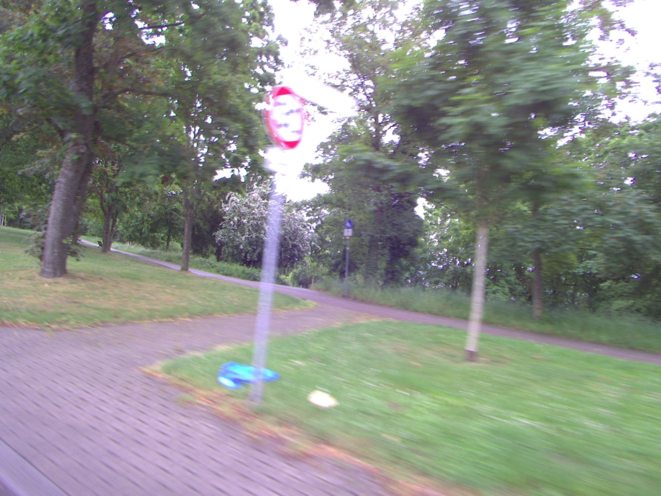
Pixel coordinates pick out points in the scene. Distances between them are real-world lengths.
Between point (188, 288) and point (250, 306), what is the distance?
282cm

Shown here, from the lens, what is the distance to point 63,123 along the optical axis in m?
8.28

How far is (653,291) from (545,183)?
16141mm

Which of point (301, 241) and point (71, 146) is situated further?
point (301, 241)

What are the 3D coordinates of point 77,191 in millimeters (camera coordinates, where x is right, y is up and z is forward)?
(-6176, 1335, 10168)

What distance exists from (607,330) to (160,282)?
13922mm

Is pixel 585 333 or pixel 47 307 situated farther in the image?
pixel 585 333

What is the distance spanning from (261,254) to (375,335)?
74.9ft

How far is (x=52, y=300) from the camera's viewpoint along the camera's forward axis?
7514 millimetres

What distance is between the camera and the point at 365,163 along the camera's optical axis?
689cm

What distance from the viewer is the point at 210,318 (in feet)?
28.4

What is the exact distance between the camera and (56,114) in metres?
9.02

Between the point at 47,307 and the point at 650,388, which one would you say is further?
the point at 47,307

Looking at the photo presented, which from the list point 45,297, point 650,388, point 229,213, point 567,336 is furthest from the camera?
point 229,213

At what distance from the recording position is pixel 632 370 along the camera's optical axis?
7275 millimetres

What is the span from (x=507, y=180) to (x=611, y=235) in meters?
9.24

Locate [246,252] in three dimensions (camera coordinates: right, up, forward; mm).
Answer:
(-6026, -325, 29276)

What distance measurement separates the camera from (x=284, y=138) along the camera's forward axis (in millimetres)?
3882

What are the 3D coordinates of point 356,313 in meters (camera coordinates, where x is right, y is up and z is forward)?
(0.85, -2.01, 13.03)

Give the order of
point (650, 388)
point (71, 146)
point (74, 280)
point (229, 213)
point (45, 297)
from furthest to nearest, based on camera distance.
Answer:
1. point (229, 213)
2. point (74, 280)
3. point (71, 146)
4. point (45, 297)
5. point (650, 388)

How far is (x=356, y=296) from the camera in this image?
57.1ft

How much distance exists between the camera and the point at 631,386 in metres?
5.79

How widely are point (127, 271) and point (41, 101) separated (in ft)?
23.4
